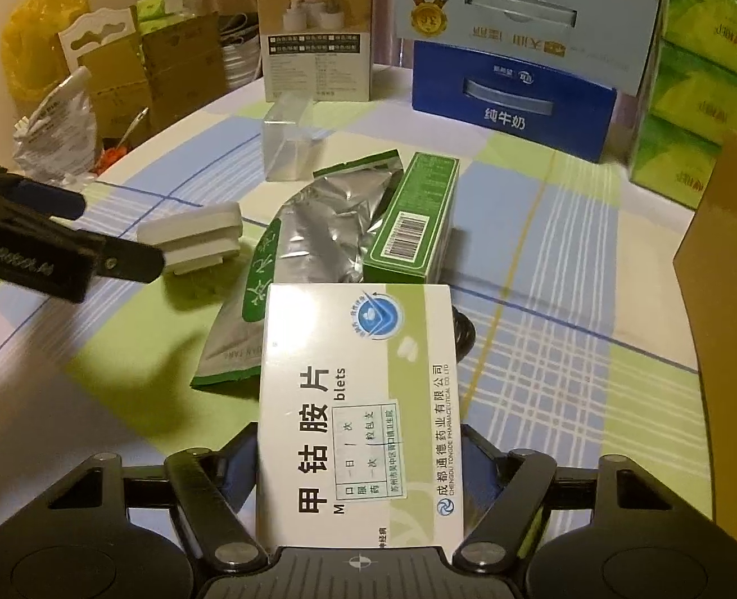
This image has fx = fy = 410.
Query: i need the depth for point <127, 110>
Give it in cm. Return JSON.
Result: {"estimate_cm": 92.8}
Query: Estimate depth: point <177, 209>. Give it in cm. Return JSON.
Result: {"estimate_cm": 31.8}
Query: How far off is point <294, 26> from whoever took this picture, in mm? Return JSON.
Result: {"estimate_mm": 410}
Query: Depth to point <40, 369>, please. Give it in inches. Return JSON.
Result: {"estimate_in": 7.9}
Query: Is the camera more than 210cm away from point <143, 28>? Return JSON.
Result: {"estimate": false}
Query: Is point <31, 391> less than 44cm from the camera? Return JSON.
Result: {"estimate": true}
